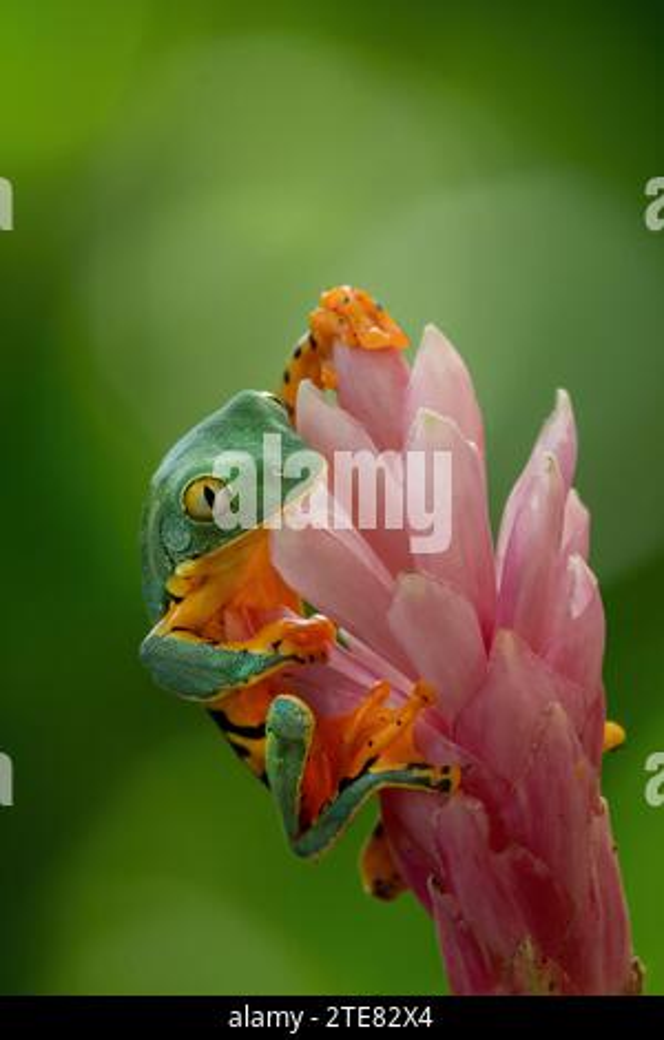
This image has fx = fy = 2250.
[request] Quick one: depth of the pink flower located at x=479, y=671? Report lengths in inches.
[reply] The camera is 9.6 inches from the pink flower located at x=479, y=671.
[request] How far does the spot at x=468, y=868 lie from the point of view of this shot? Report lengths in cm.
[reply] Maybe 24.2 centimeters.
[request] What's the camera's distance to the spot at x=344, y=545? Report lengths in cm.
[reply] Somewhere near 24.9 centimeters.
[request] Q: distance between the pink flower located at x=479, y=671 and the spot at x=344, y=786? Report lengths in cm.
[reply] The distance is about 2.1 centimeters.
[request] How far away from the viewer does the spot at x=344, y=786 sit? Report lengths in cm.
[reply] Around 25.2 centimeters.
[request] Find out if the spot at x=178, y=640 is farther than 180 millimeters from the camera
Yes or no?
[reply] Yes
